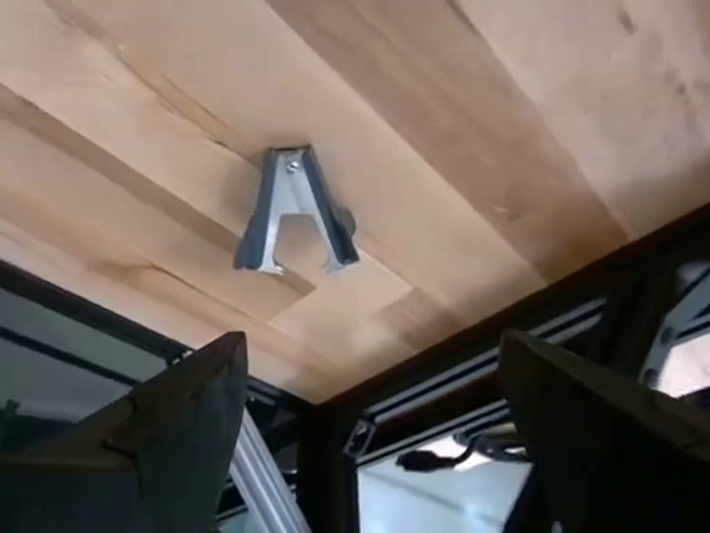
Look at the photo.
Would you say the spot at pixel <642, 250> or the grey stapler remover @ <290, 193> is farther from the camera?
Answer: The spot at pixel <642, 250>.
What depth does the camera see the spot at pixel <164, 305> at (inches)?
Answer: 10.5in.
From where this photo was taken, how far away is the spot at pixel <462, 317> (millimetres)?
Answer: 287mm.
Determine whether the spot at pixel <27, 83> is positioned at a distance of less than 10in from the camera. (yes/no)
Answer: Yes.
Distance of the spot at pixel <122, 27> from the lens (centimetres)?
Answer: 15.9cm.
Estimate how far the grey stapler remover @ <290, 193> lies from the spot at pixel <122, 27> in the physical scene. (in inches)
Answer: 3.4in.
